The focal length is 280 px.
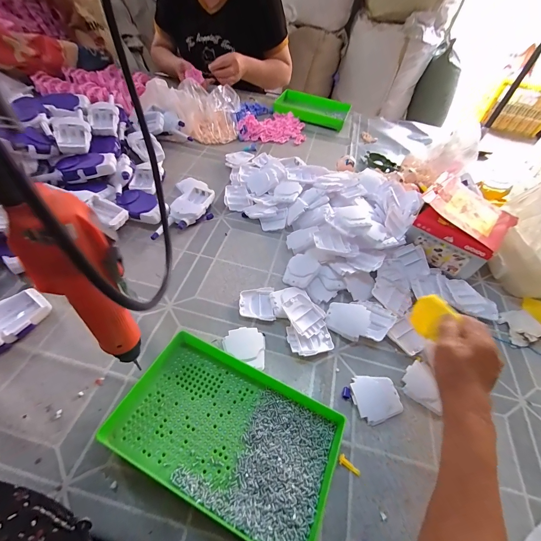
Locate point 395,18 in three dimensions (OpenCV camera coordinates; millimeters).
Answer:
(664, -1342, 1472)

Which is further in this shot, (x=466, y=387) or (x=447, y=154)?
(x=447, y=154)

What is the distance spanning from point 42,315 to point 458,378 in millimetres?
529

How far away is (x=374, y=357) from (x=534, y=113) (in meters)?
2.493

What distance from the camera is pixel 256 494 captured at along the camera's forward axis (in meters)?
0.288

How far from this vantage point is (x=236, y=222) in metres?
0.574

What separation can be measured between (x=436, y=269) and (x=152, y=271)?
0.513 meters

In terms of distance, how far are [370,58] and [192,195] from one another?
5.670 feet

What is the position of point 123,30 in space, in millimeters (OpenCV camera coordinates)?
(-821, -1342, 1543)

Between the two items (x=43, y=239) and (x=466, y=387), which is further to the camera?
(x=466, y=387)

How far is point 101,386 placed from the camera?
0.350 metres

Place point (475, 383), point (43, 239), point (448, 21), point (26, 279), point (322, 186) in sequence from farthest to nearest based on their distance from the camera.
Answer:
1. point (448, 21)
2. point (322, 186)
3. point (26, 279)
4. point (475, 383)
5. point (43, 239)

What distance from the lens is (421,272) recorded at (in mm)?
508

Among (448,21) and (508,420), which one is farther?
(448,21)

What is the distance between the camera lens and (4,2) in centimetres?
85.5

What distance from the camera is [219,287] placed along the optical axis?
0.469 m

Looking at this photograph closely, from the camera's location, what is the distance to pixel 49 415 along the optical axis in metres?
0.321

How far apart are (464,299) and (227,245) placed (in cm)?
43.2

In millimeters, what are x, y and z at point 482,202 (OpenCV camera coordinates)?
(390, -125, 508)

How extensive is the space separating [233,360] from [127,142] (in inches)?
22.90

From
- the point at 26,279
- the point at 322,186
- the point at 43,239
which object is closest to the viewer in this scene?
the point at 43,239

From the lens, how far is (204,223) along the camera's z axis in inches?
22.15

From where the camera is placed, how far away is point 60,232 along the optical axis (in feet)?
0.330
